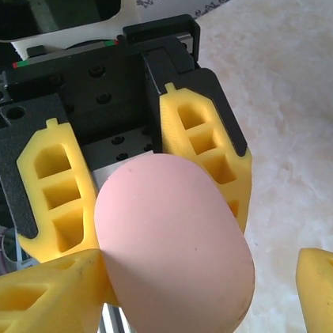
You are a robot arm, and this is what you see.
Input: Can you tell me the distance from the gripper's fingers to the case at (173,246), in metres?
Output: 0.014 metres
